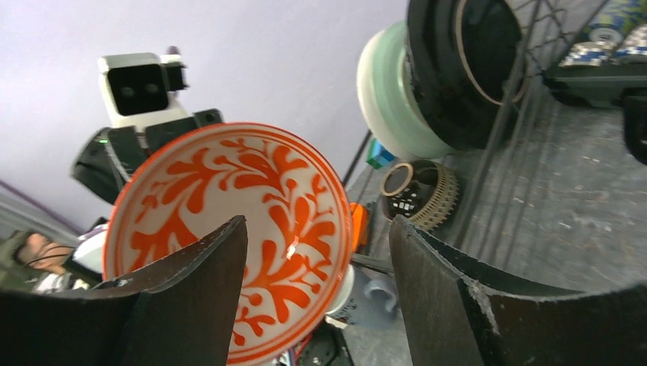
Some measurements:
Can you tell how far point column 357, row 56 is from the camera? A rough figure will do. 737 mm
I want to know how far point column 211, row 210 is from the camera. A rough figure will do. 183 mm
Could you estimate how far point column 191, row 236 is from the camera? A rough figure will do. 175 mm
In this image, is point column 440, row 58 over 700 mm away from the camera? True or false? False
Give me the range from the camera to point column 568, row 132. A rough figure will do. 366 mm
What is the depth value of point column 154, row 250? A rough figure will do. 152 mm
